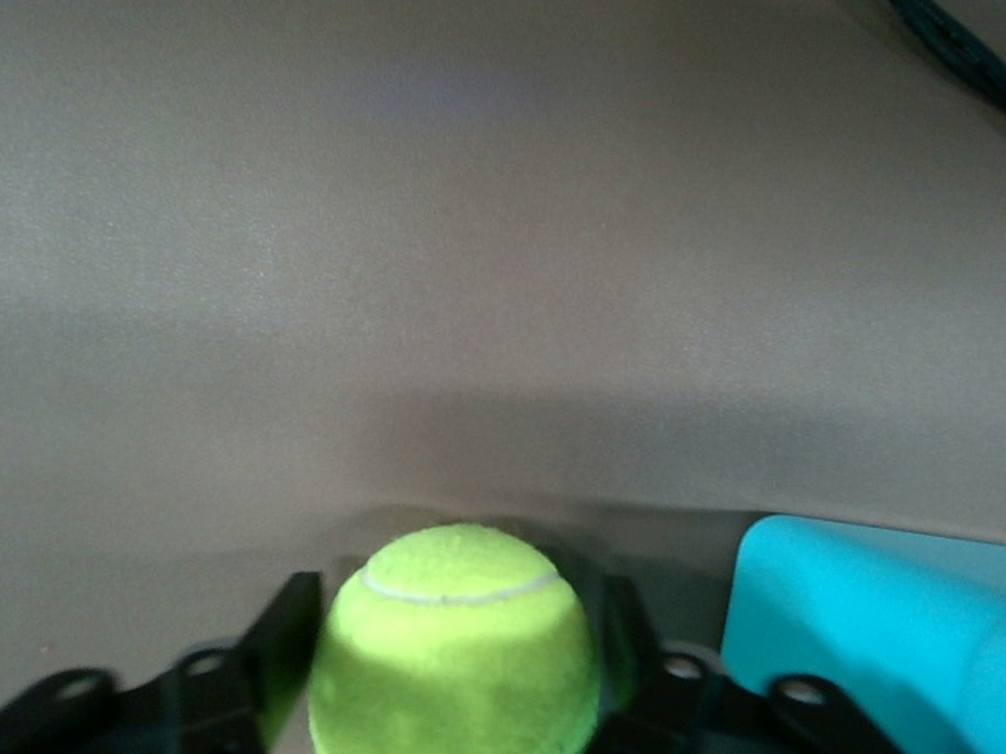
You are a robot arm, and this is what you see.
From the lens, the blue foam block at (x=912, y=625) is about 11.1 centimeters away.
